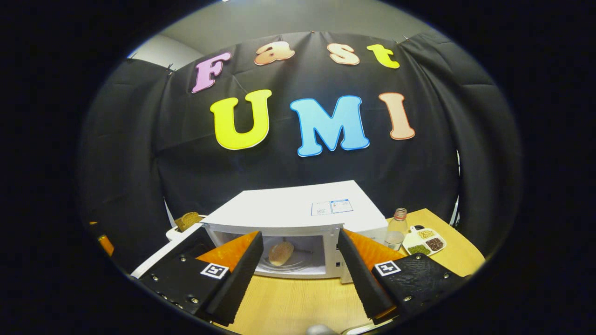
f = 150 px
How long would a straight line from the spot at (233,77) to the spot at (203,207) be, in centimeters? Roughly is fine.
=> 83 centimeters
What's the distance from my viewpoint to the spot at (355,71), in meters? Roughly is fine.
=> 0.60 meters
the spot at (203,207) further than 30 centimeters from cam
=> yes
